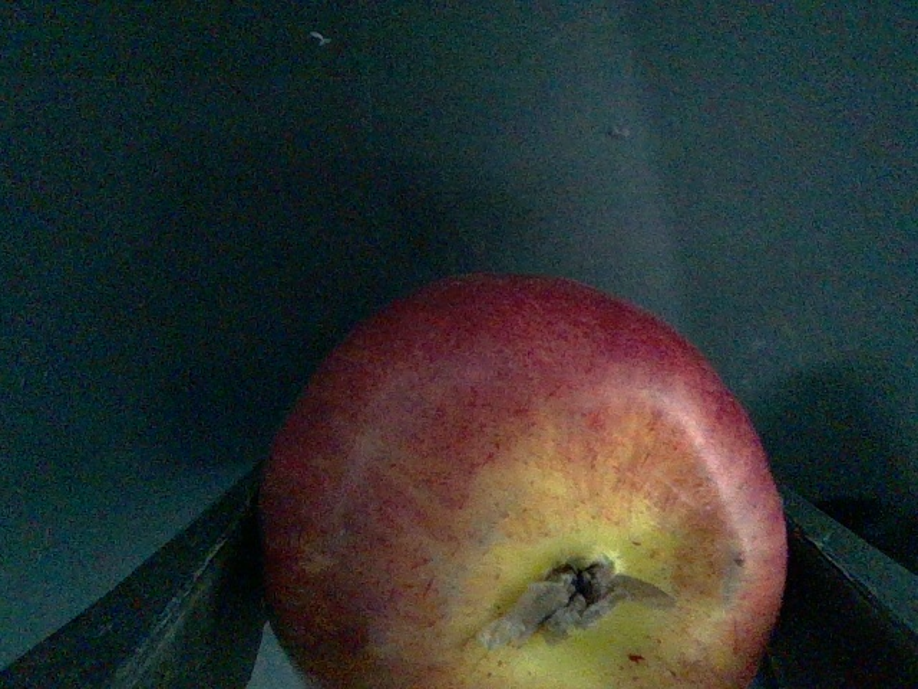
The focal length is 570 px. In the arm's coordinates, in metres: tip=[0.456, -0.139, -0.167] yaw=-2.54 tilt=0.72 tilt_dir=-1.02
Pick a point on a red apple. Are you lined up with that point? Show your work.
Red apple: at (524, 490)
Going straight down, the gripper lands at: (504, 479)
Error right in the image ≈ -0.003 m
Error up in the image ≈ -0.001 m
Image right, in the arm's axes = (cos(yaw), sin(yaw)) = (cos(-2.54), sin(-2.54)) = (-0.824, -0.566)
Image up, in the arm's axes = (-sin(yaw), cos(yaw)) = (0.566, -0.824)
Move = error right × image right + error up × image up = -0.003 × (-0.824, -0.566) + (-0.001) × (0.566, -0.824) = (0.002, 0.003) m
Target = tip + move = (0.456, -0.139) + (0.002, 0.003) = (0.458, -0.136) m
Distance to move = √(0.002² + 0.003²) = 0.004 m
Lined up (within 0.02 m)? 0.004 < 0.02, so yes
